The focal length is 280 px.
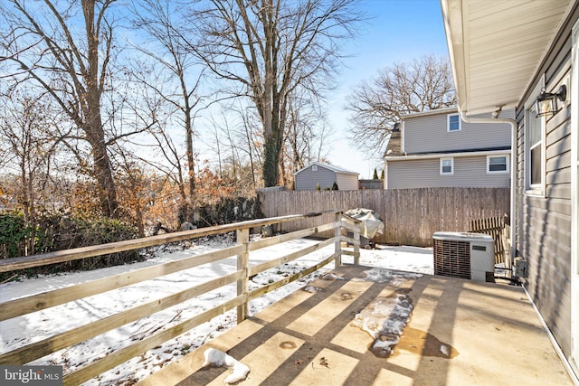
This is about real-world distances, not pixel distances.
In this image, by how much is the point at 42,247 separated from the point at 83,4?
7.13 meters

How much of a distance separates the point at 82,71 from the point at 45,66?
0.87 meters

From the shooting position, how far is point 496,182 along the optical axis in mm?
11688

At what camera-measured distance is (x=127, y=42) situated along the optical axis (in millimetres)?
9281

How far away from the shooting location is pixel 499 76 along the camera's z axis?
3.16 metres

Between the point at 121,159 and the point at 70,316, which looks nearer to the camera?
the point at 70,316

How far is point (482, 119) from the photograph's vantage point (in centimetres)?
438

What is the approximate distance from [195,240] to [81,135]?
4339 millimetres

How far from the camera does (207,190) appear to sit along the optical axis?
38.1 feet

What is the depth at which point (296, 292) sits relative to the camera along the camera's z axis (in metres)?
3.38

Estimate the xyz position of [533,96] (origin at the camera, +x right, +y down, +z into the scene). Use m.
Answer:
(2.82, -1.12, 3.22)

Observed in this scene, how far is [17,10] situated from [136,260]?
23.8 feet

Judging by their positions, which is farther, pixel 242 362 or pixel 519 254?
pixel 519 254

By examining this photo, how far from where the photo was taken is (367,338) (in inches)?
88.5

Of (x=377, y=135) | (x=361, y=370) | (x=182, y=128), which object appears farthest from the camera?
(x=377, y=135)

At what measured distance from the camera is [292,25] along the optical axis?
1287 centimetres

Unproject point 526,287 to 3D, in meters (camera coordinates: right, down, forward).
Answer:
(2.82, 1.13, 3.32)

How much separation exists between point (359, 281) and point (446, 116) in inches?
460

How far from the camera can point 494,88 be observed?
11.6ft

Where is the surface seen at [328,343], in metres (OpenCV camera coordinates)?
(0.31, 1.19, 2.20)

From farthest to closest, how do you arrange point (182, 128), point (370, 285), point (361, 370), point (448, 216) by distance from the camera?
point (182, 128) → point (448, 216) → point (370, 285) → point (361, 370)

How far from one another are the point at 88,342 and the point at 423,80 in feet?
75.1
